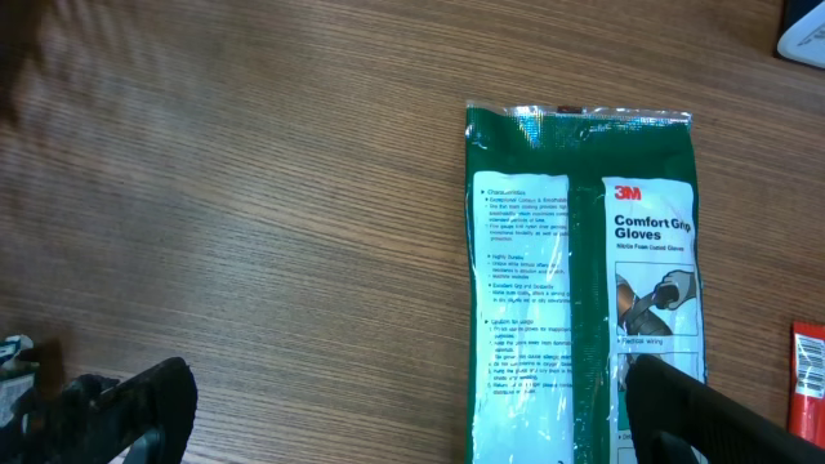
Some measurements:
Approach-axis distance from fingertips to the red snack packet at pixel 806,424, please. 8.8 centimetres.
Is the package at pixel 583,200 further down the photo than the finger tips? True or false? False.
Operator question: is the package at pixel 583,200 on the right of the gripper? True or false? True.
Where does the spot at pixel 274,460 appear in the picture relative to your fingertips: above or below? Below.
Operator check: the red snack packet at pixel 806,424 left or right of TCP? Right.
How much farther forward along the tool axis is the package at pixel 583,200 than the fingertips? 14.4 centimetres.
